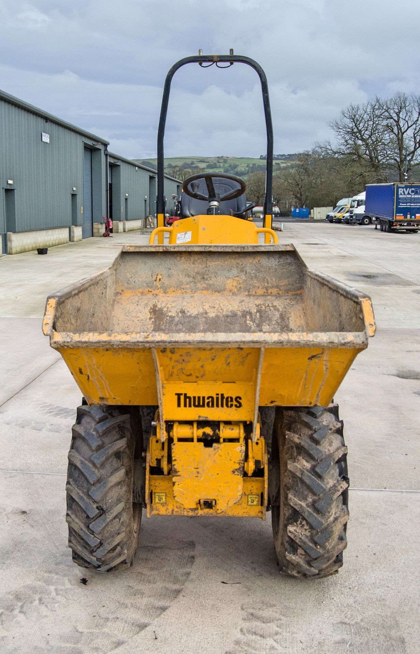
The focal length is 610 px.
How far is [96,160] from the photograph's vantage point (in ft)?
106

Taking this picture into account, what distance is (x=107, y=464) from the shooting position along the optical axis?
2.98 meters

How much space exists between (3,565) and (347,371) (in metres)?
2.21

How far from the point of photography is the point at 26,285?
13719mm

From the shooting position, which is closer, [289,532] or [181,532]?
[289,532]

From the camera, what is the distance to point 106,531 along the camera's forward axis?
9.80 ft

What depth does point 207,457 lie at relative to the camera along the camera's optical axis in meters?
2.77

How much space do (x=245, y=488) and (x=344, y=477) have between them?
1.63ft

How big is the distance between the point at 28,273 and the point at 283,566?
1413 cm

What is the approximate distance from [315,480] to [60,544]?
1665 mm

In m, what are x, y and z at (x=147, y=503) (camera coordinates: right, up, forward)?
(-0.32, -0.89, 3.06)

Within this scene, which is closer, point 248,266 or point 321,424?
point 321,424

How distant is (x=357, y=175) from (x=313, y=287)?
5496 cm

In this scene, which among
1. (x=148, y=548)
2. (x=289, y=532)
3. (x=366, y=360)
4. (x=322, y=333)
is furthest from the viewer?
(x=366, y=360)

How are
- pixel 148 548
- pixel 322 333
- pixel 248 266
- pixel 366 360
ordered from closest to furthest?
pixel 322 333
pixel 148 548
pixel 248 266
pixel 366 360

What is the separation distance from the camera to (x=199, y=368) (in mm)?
2590

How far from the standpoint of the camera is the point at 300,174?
66062mm

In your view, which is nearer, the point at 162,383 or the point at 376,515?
the point at 162,383

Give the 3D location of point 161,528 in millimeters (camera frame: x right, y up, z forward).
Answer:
(-305, -1266, 3812)

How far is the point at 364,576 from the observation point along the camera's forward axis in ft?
10.9

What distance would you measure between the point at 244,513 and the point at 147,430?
3.12ft

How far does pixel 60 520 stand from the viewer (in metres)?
3.87

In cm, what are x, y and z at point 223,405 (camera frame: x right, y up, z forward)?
(6, -35, 272)
